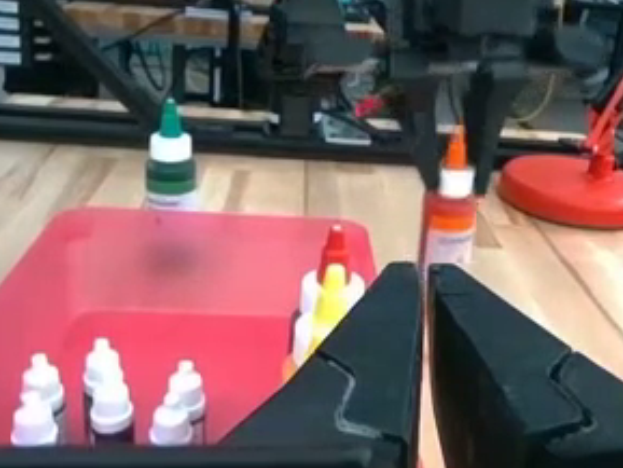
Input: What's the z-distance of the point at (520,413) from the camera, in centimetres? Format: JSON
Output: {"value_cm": 6.4}
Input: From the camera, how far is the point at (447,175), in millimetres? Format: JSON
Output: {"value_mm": 430}
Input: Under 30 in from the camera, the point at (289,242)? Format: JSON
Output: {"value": true}
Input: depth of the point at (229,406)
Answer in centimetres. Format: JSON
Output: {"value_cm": 37.9}
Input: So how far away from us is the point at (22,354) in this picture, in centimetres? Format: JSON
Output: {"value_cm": 37.1}
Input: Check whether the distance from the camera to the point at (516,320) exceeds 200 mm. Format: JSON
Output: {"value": false}
